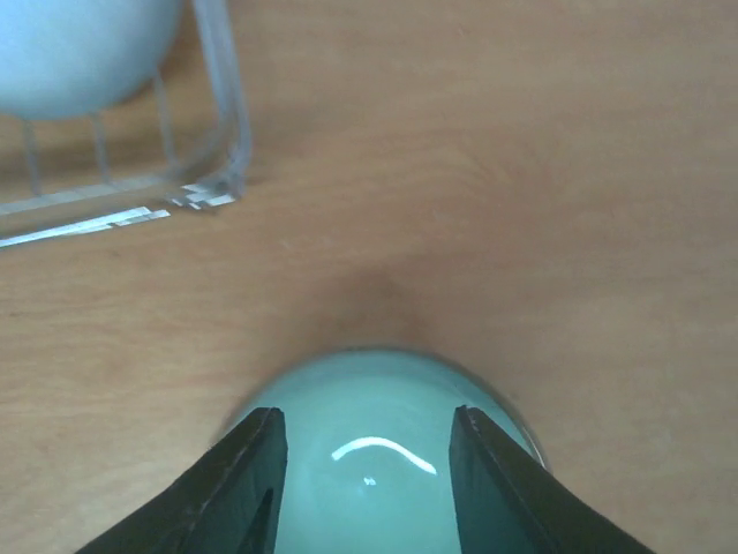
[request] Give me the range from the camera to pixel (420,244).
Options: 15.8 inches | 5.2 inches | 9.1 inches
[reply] 9.1 inches
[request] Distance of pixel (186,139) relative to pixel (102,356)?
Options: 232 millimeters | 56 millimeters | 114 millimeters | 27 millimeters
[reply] 114 millimeters
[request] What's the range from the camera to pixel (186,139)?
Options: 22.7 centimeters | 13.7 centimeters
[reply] 22.7 centimeters
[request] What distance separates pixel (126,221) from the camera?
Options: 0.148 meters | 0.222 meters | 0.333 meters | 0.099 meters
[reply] 0.222 meters
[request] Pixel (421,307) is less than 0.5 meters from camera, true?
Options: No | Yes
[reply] Yes
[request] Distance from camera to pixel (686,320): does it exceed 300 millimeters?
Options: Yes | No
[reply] No
